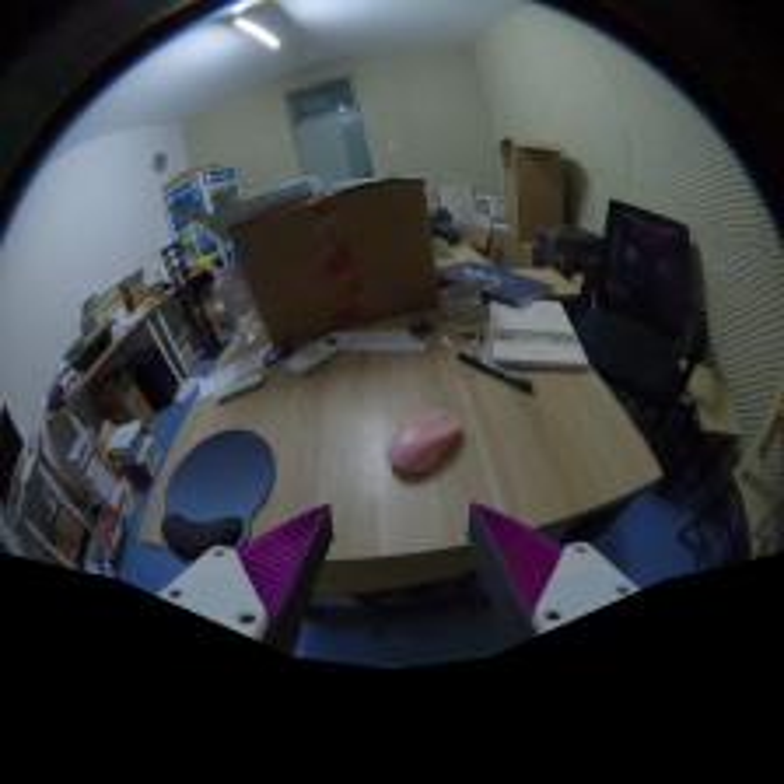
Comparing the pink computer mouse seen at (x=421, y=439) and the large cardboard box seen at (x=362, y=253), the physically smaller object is the pink computer mouse.
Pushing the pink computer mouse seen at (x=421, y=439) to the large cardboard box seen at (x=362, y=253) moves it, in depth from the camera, farther
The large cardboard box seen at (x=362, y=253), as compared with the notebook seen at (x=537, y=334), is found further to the left in the image.
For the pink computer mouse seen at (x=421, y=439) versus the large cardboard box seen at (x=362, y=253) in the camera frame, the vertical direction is down.
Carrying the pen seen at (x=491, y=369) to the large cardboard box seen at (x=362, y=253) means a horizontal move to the left in the frame.
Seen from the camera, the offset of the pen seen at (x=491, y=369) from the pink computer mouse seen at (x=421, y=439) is 127 mm right, 95 mm up and 111 mm forward.
